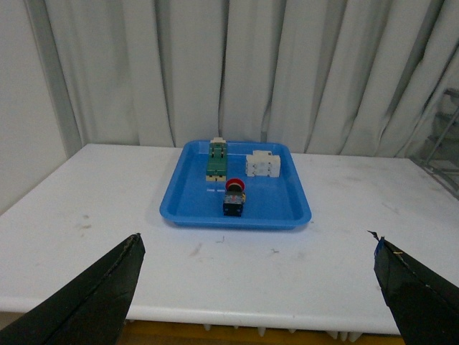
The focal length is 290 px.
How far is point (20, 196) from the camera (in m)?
0.560
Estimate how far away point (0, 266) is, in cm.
41.2
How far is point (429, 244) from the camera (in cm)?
47.8
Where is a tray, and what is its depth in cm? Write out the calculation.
Position in the image: (187, 208)
Endpoints: (170, 180), (302, 187)
Size in pixels = sqrt((302 - 170)^2 + (187 - 180)^2) = 132 px
Physical size ≈ 25.6 cm
Distance = focal length * physical size / size in pixels = 290 * 25.6 / 132 = 56.2 cm
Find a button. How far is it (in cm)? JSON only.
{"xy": [233, 198], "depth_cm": 51.2}
